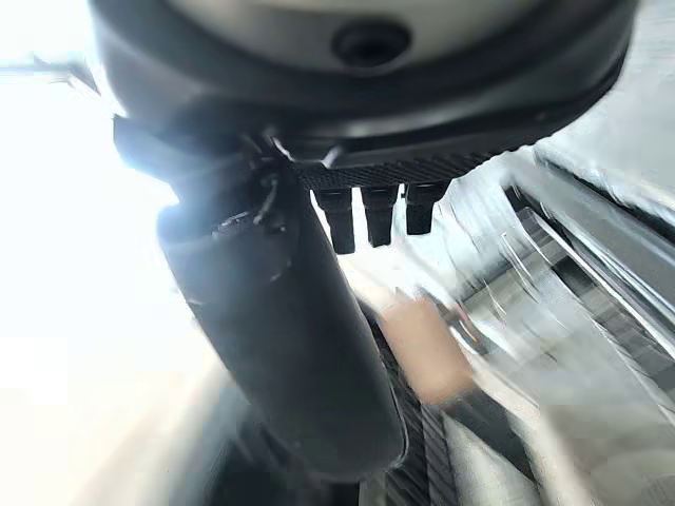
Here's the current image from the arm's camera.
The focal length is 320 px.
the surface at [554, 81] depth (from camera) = 1.9 inches
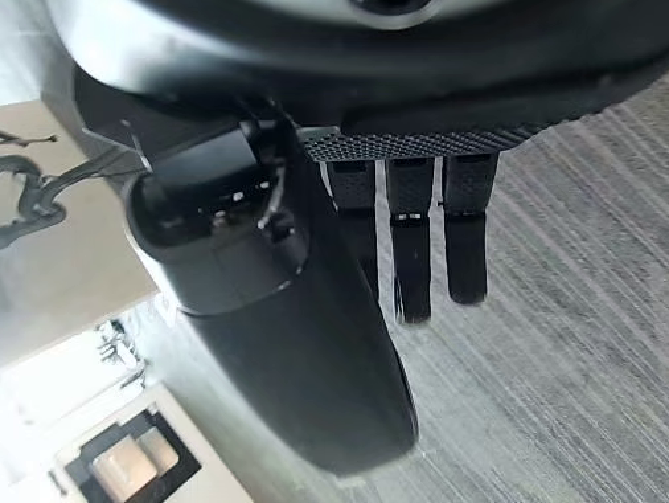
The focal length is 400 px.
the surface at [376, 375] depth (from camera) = 3.1 inches
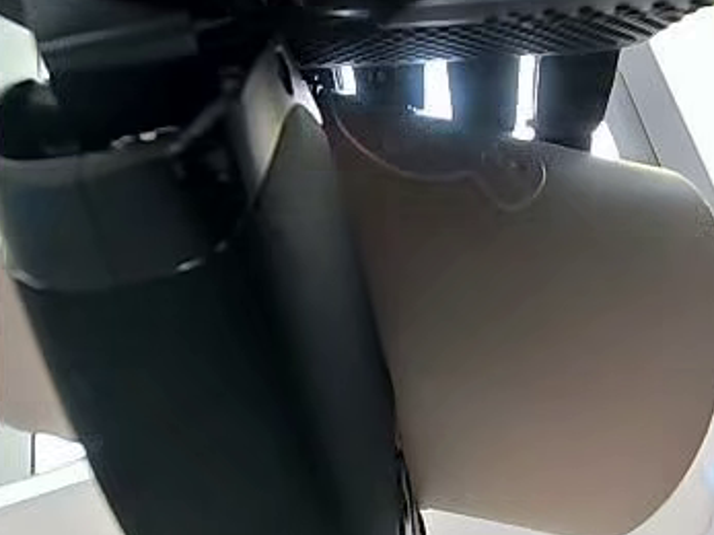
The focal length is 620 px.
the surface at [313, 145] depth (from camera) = 2.9 inches
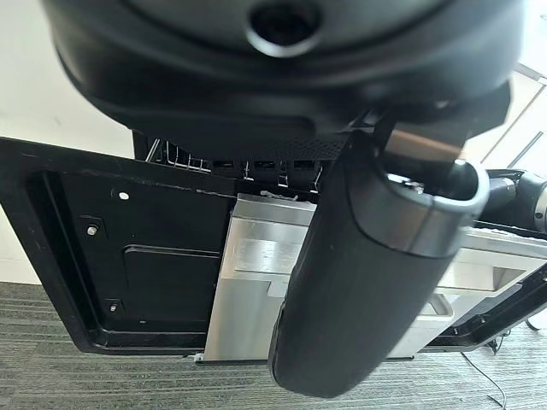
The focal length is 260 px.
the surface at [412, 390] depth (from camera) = 28.7 inches
